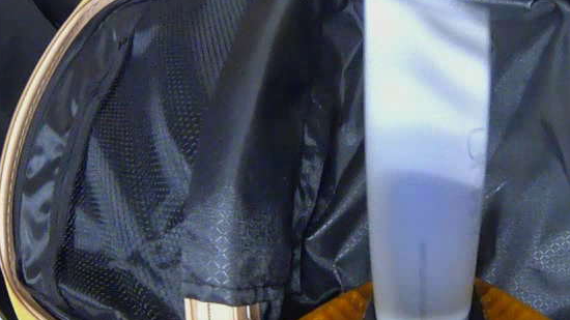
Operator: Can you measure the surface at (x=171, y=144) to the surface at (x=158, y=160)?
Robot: 1.2 centimeters
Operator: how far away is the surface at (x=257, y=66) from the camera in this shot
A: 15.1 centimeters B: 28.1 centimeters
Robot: A
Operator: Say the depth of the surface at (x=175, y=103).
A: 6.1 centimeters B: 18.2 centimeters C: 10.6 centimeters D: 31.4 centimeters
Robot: B
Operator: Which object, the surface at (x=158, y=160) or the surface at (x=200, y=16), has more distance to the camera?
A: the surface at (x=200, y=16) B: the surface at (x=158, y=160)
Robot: A
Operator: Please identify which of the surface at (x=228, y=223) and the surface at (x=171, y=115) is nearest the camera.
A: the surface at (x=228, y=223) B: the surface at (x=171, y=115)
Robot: A
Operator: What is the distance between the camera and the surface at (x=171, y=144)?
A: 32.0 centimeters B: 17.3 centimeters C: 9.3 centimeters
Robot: B
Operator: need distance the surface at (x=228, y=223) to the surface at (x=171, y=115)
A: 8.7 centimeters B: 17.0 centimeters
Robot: A
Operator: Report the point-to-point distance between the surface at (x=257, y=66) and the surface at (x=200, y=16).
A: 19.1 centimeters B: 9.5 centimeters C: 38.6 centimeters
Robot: B
